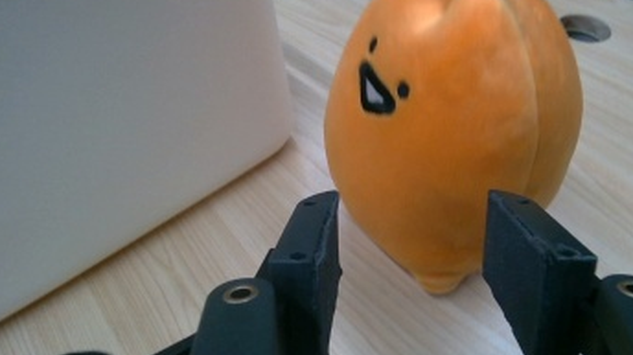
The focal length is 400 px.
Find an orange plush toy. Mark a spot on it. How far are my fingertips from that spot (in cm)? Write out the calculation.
Where the fingertips would meet: pixel (410, 216), depth ≈ 11.2 cm
Orange plush toy: pixel (453, 114), depth ≈ 14.2 cm
Ahead = object depth - fingertip depth = 14.2 - 11.2 = 3.0 cm
Right of the fingertips ≈ 1.8 cm
Down from the fingertips ≈ -3.4 cm
Straight-line distance = √(ahead² + right² + down²) = √(3.0² + 1.8² + (-3.4)²) = 4.9 cm
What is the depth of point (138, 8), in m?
0.155
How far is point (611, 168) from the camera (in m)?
0.270
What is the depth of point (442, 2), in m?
0.125
